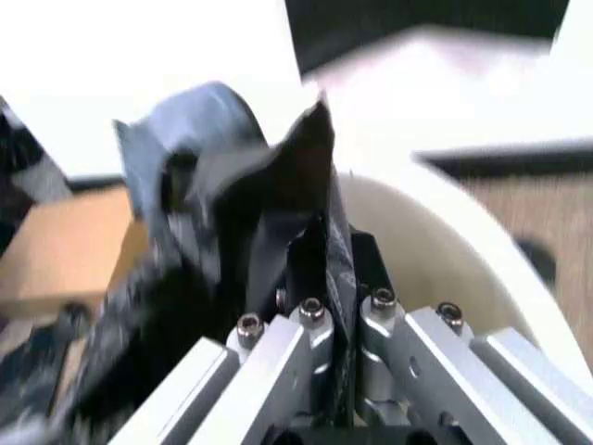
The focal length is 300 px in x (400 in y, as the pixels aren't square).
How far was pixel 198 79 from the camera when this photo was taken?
19.38 inches

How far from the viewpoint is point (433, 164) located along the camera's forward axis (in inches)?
19.58
